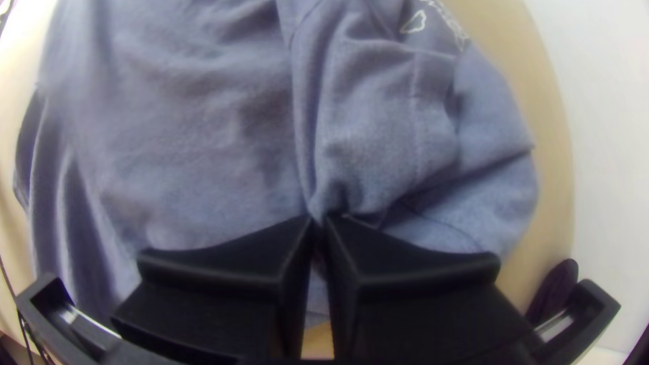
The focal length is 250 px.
Input: Work out how far the t-shirt seen at (191, 134) is from point (168, 13).
A: 0.08 m
B: 0.06 m
C: 0.13 m
D: 0.19 m
Output: A
Input: Work out how far point (133, 114) is from point (170, 153). I need it in meters. Round it.
Output: 0.04 m
Input: Work out how far point (526, 216) is from point (327, 73).
A: 0.25 m
B: 0.13 m
Output: B
Input: Work out how far point (306, 166) is from point (395, 139).
A: 0.04 m
B: 0.02 m
C: 0.08 m
Output: A
Input: How far is the t-shirt seen at (191, 134) from where the picture was taken?
A: 0.12 m
B: 0.07 m
C: 0.03 m
D: 0.05 m
Output: A
Input: What's the camera depth reading for point (306, 166)?
A: 0.19 m
B: 0.11 m
Output: B
